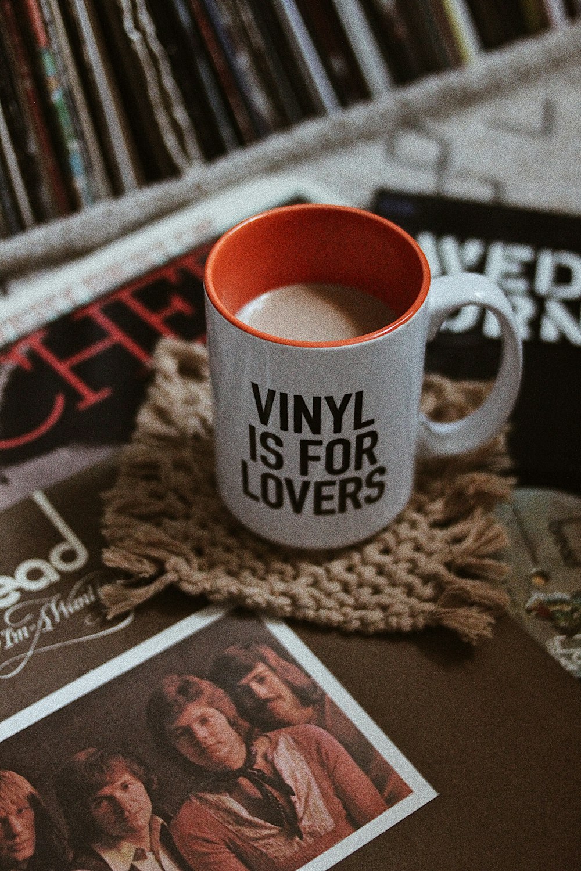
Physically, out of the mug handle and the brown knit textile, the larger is the brown knit textile.
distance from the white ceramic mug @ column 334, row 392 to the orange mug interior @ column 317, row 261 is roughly 74 millimetres
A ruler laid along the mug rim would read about 79 millimetres.
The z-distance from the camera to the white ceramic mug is 440 millimetres.
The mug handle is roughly 37 millimetres across.
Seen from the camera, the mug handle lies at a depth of 488 millimetres.
